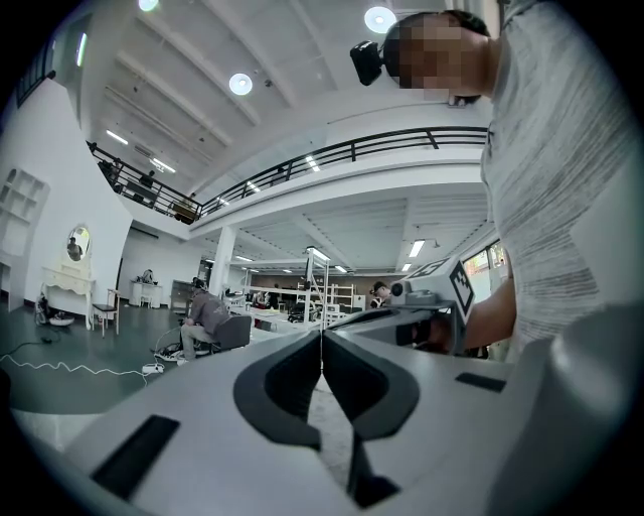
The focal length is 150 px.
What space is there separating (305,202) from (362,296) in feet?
15.412

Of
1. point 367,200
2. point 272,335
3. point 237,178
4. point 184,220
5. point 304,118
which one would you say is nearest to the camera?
point 367,200

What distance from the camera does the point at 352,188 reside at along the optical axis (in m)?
1.856

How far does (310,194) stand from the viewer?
83.61 inches

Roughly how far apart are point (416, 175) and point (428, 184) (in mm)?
186

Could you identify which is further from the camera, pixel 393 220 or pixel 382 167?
pixel 393 220

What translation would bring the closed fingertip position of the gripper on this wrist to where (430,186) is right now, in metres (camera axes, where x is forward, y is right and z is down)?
(1.386, 1.311, -0.889)

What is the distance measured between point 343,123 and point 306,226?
249.8 centimetres

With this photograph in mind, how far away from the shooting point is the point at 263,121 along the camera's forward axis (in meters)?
3.952

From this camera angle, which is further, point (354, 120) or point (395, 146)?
point (354, 120)

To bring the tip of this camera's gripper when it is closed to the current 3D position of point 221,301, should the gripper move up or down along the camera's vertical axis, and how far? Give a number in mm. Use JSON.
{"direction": "down", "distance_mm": 544}

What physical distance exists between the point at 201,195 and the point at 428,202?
8635 mm

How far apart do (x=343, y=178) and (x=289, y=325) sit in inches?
83.05

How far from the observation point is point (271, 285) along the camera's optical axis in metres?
6.429

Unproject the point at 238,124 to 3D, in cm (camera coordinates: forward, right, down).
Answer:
(384.2, -280.2, -453.9)

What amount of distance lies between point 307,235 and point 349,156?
2.134 m

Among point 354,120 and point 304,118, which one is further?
point 304,118

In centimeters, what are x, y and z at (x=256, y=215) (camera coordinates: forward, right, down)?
(254.2, -115.2, -73.7)

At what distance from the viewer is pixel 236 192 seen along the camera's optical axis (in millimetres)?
3685

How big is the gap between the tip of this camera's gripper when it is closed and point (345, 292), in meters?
6.156

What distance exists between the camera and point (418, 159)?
1.488 metres

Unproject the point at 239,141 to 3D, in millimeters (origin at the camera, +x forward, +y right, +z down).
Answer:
(4379, -2949, -4210)

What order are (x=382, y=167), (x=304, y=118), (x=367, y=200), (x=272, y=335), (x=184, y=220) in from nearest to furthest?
(x=382, y=167) < (x=367, y=200) < (x=272, y=335) < (x=304, y=118) < (x=184, y=220)

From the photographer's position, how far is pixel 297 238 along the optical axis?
13.490 feet

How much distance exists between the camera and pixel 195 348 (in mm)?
1670

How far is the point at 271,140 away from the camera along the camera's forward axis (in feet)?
11.796

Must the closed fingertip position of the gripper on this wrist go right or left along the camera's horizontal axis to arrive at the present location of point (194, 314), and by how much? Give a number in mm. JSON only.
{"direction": "left", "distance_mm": 1518}
